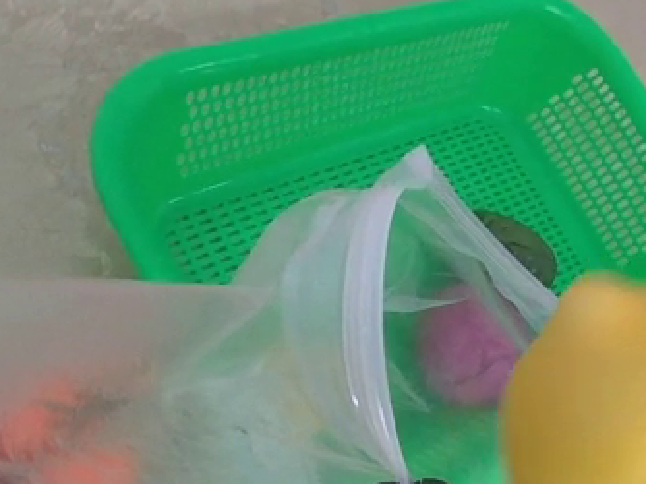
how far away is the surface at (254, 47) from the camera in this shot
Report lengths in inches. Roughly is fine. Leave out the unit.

16

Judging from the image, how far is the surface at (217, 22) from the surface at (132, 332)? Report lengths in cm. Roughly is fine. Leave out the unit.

24

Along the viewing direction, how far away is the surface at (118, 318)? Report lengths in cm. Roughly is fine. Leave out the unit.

41

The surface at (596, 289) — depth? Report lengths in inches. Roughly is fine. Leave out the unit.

5

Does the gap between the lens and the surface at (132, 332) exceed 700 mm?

No

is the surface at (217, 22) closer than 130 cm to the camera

Yes

